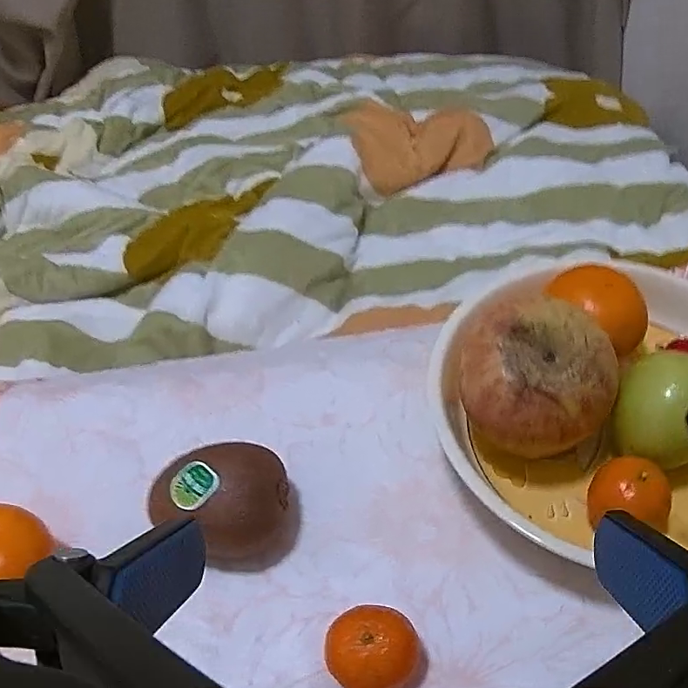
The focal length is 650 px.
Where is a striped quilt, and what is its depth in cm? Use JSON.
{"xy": [155, 212], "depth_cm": 78.6}
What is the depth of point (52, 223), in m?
0.78
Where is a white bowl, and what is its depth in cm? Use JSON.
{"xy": [683, 306], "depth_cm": 35.2}
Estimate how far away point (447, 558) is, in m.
0.27
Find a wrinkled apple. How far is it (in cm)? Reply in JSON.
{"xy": [537, 366], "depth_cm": 26.3}
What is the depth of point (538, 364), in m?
0.26
